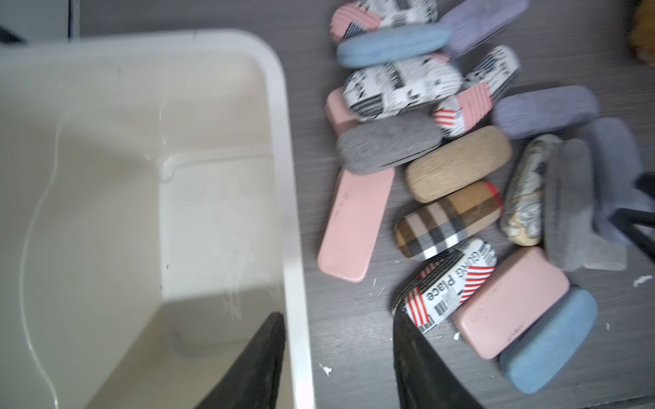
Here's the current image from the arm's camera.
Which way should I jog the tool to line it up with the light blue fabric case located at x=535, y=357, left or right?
right
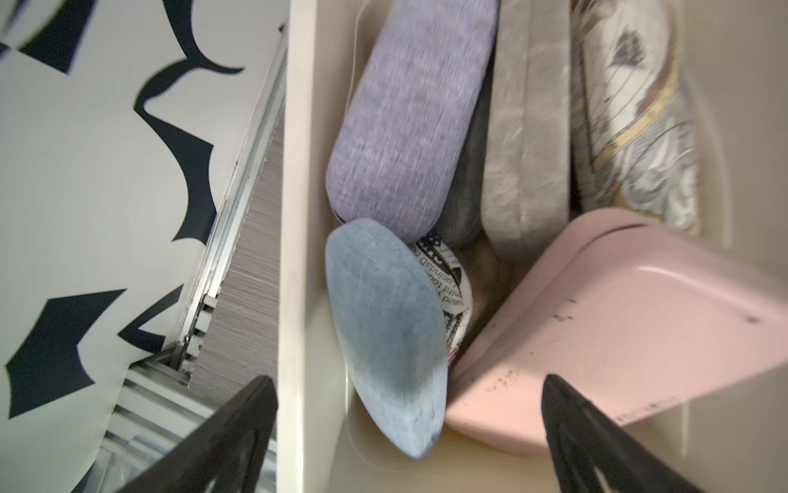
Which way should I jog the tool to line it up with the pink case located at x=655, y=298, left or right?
right
